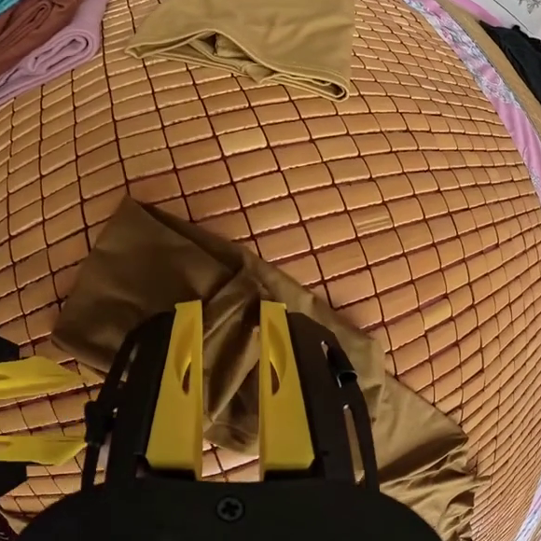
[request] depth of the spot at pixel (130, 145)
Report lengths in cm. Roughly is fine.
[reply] 20cm
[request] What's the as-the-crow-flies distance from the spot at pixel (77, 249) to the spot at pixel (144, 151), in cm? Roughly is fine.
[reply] 10cm
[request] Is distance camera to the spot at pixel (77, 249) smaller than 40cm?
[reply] yes
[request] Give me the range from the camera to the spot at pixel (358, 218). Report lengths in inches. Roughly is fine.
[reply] 9in
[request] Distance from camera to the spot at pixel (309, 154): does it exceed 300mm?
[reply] no
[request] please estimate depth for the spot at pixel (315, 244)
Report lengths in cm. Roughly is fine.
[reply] 21cm
